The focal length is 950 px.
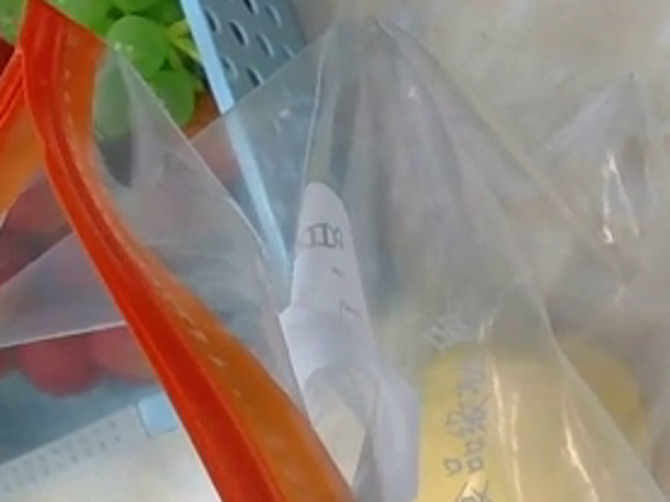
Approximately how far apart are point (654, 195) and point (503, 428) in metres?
0.085

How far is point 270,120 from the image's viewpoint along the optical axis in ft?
0.941

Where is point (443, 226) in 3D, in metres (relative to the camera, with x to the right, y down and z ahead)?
(0.035, -0.007, 0.307)

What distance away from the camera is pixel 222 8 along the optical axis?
0.286 meters

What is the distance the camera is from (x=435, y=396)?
0.939ft

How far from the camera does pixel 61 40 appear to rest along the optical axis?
138mm

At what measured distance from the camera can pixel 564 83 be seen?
305 mm

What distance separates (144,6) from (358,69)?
0.071m

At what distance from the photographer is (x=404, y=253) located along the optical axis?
12.02 inches

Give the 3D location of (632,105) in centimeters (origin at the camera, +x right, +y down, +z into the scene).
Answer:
(9.1, -4.4, 29.5)

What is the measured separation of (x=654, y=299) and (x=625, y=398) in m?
0.032

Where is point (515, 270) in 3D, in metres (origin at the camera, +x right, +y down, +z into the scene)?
(0.057, 0.006, 0.298)

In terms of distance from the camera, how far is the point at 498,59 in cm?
31.5

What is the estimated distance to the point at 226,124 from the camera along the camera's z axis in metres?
0.262

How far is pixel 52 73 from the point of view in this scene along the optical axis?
0.134 metres

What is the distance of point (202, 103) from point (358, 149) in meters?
0.052

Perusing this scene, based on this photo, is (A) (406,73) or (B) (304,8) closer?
(A) (406,73)

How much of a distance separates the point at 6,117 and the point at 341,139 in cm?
19.6

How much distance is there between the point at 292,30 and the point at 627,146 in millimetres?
119
